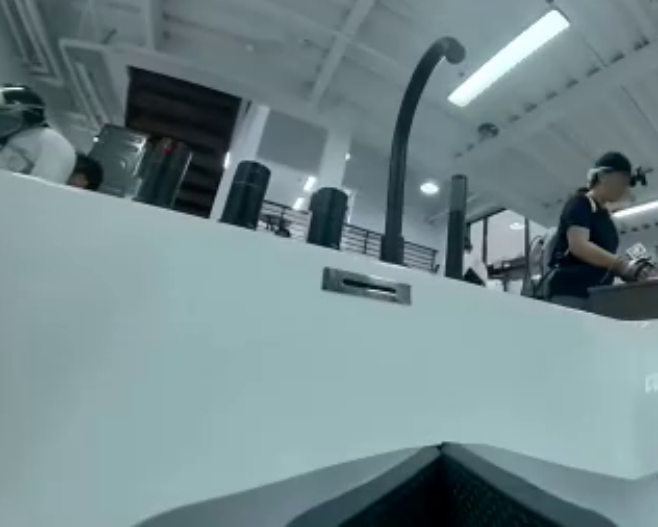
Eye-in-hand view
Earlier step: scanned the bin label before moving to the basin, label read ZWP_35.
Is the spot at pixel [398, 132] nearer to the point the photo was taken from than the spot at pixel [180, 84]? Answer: Yep
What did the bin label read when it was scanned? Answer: The bin label read ZWP_35.
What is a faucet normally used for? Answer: It's used to turn the flow of water on and off and direct it, usually into a sink or tub.
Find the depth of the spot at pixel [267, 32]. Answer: About 2.62 m
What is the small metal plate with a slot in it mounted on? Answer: on the white wall of the basin
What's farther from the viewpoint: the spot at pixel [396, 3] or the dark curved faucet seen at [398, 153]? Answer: The spot at pixel [396, 3]
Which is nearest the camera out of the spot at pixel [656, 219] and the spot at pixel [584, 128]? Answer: The spot at pixel [584, 128]
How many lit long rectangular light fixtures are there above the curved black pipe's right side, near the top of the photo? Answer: There is one lit long rectangular fixture there.
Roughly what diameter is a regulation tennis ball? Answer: A tennis ball is about 6.7 cm in diameter.
